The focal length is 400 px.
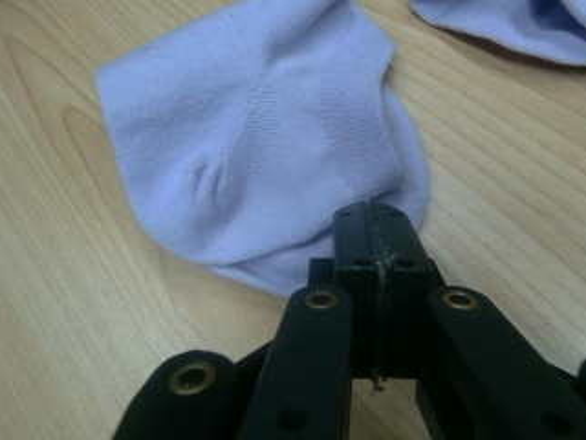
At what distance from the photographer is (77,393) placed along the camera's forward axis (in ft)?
0.36

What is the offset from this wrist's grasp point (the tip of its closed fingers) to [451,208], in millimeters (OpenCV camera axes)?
(28, -12, 3)

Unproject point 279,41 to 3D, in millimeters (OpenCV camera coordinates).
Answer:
(-4, -55, 122)

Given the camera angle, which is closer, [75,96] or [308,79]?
[308,79]

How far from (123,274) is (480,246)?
0.340ft

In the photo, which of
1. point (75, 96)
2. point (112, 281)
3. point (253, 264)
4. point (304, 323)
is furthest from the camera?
point (75, 96)

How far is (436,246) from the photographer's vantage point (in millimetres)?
110

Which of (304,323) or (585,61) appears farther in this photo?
(585,61)

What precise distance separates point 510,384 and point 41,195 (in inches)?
5.61

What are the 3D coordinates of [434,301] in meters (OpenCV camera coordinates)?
(0.026, 0.015, 0.070)

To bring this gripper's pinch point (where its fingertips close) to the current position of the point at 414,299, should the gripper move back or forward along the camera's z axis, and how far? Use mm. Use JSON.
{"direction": "back", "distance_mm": 37}

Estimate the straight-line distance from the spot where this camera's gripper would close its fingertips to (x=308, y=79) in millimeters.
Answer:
51

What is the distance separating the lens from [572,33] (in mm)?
120

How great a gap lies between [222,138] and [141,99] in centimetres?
2.3

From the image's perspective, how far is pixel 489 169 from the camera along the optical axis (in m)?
0.12

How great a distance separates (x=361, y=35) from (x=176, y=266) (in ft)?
0.29

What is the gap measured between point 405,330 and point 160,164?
0.07 meters

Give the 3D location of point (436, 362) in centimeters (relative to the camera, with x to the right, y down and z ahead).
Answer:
(2.6, 2.5, 6.9)

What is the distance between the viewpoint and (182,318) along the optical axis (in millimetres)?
113

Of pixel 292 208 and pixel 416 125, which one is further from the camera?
pixel 416 125

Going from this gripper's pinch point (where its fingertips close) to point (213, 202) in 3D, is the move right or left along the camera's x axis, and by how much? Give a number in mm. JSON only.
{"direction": "left", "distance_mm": 38}

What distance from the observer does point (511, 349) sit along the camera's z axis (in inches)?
2.25

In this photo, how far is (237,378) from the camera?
0.202 feet

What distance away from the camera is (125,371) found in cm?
11.0

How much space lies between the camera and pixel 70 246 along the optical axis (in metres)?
0.13

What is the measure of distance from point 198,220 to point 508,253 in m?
0.08

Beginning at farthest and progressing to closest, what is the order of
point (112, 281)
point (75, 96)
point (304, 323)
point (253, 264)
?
point (75, 96), point (112, 281), point (253, 264), point (304, 323)
